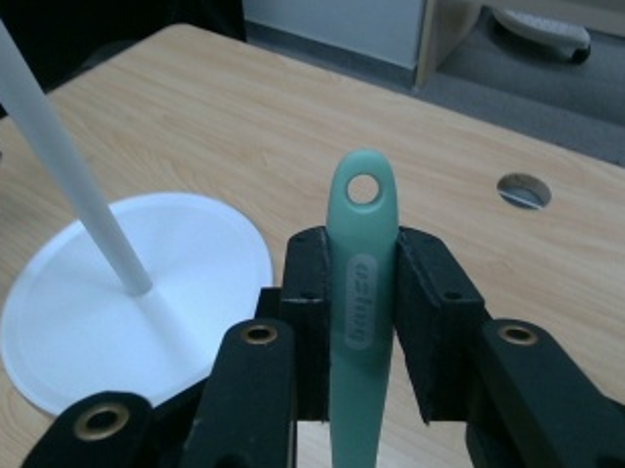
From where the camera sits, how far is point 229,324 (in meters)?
0.328

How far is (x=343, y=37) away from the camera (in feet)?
5.319

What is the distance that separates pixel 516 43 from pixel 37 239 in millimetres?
1918

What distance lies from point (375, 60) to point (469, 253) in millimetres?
1392

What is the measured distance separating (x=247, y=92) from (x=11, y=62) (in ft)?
1.189

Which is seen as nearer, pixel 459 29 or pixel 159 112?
pixel 159 112

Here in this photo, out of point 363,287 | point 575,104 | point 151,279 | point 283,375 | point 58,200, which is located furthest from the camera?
point 575,104

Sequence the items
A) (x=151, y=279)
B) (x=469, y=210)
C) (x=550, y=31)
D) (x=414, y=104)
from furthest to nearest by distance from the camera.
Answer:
(x=550, y=31) → (x=414, y=104) → (x=469, y=210) → (x=151, y=279)

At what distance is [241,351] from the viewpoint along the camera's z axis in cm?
6.6

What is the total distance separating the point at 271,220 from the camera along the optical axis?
406 mm

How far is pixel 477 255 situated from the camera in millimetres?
372

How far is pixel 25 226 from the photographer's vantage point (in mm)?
413

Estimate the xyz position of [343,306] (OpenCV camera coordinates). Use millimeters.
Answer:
(8, 18, 109)

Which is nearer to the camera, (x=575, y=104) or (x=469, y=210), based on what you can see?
(x=469, y=210)

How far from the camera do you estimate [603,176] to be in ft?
1.403

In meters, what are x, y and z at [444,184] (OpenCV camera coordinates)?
(0.129, -0.049, 0.429)

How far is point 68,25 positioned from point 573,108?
1694mm

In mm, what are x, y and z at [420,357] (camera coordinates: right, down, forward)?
(21, 24, 84)

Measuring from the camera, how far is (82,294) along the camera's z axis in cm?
35.1

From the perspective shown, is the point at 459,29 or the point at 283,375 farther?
the point at 459,29

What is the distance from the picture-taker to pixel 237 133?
493mm

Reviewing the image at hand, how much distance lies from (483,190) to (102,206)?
32.9 cm

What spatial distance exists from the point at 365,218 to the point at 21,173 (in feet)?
1.588
